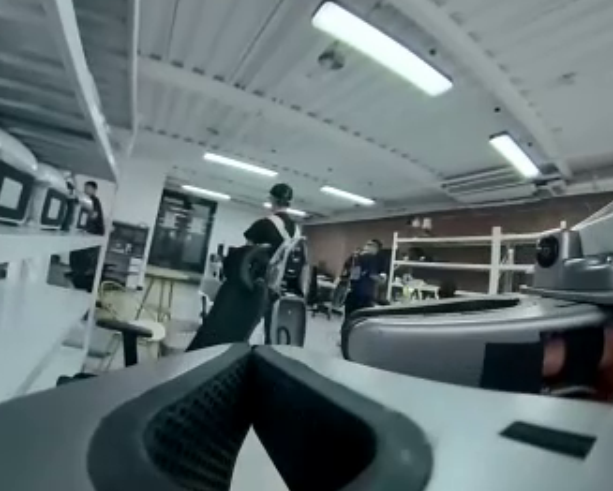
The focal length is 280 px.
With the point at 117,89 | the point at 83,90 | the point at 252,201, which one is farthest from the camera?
the point at 252,201

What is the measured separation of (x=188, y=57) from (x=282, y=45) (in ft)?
3.308

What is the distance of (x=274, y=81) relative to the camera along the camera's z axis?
2.672 m

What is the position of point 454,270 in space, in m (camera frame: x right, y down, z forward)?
(2.486, 0.457, 4.707)

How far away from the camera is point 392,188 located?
5169 mm

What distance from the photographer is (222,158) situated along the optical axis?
4230mm

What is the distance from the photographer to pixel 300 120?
330.0 centimetres

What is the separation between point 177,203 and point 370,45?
4059 millimetres

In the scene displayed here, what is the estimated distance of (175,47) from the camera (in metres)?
2.141

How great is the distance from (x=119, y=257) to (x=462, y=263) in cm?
590.2

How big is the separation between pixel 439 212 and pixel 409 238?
78.2cm

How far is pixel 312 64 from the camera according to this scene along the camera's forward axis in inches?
92.64

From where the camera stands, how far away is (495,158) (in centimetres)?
360.7

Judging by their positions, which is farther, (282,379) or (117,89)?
(117,89)

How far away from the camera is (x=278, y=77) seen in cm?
259.7

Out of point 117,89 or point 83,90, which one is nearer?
point 83,90

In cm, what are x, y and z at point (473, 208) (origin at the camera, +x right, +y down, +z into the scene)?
(292.4, -56.7, 476.0)

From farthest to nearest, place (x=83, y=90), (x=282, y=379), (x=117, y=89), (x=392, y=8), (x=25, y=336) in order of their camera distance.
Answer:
(x=392, y=8), (x=117, y=89), (x=25, y=336), (x=83, y=90), (x=282, y=379)

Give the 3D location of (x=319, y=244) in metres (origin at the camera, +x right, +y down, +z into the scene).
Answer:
(0.277, -0.016, 5.983)

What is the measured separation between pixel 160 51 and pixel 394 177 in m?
3.955

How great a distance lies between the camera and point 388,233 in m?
5.450

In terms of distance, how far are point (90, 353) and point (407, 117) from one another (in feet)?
13.157

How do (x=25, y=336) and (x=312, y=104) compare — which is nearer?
(x=25, y=336)
